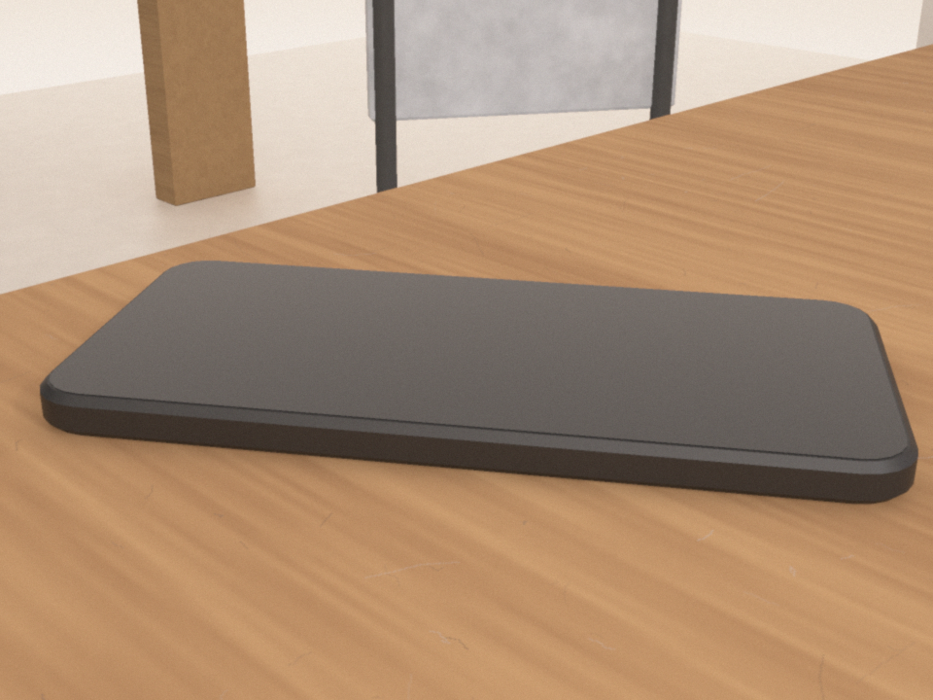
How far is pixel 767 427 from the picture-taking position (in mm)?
215

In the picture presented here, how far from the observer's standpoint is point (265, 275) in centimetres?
28.1

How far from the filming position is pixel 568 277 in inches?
12.00

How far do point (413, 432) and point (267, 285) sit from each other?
0.246 feet

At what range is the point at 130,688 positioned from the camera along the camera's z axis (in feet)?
0.54

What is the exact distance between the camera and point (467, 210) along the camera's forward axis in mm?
354

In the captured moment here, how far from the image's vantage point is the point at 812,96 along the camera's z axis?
49.1 cm

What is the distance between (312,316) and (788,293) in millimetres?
113

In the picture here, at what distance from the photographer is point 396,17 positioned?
5.227ft

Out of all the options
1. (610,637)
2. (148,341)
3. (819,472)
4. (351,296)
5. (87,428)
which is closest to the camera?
(610,637)

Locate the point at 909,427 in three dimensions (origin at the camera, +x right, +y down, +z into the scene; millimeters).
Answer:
(76, 13, 218)

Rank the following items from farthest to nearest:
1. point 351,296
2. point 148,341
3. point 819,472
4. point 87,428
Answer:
point 351,296 > point 148,341 > point 87,428 > point 819,472

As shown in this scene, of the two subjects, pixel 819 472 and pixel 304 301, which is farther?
pixel 304 301

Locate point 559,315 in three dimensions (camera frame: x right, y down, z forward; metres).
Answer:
(0.019, -0.007, 0.261)

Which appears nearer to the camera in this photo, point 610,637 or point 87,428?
point 610,637

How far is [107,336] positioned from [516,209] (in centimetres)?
14.1

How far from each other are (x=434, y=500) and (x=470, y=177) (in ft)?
0.63

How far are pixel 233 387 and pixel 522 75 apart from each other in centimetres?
148.3

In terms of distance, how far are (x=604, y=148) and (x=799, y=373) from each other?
0.644 ft

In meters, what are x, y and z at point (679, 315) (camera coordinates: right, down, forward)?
(0.044, -0.007, 0.261)

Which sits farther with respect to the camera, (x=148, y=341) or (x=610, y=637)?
(x=148, y=341)

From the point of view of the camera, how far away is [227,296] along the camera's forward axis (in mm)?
270

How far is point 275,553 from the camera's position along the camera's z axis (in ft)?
0.63
